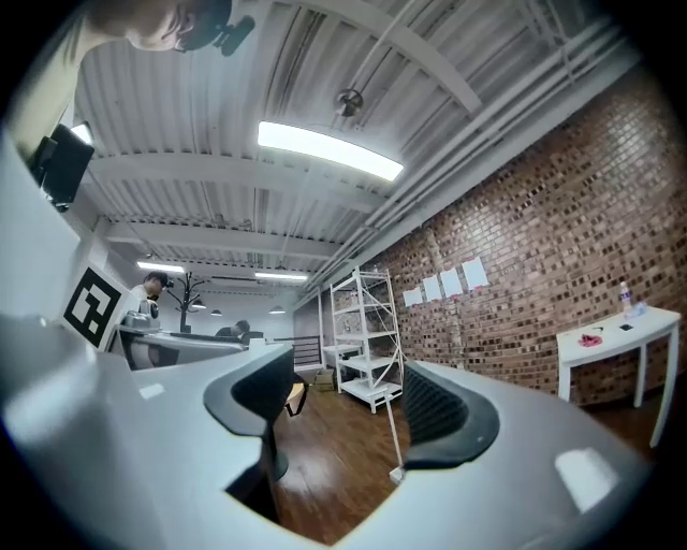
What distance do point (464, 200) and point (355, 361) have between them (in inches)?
104.41

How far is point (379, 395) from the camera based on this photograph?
1.77m

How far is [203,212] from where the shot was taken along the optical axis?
2.09 metres

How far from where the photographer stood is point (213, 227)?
97.42 inches

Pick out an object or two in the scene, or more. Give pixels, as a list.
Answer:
- white shelf rack [368,338]
- wooden floor [322,461]
- dustpan [394,440]

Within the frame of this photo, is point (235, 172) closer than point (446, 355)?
Yes

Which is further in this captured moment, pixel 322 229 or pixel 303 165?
pixel 322 229

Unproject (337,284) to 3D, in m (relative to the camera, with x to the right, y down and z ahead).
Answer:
(-0.180, 0.419, 4.271)

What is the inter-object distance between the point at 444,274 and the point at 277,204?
2496mm

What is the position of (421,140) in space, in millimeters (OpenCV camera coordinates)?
(883, -1470, 1478)

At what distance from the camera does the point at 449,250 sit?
1.69 meters

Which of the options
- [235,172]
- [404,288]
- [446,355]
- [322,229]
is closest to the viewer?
[235,172]

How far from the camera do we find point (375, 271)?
261.4 centimetres

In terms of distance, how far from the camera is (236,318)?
196.88 inches

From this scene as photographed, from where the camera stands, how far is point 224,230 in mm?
2568

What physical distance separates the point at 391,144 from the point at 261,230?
2.58 meters

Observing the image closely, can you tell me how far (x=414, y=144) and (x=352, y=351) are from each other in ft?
11.71

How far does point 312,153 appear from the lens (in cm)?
105.1
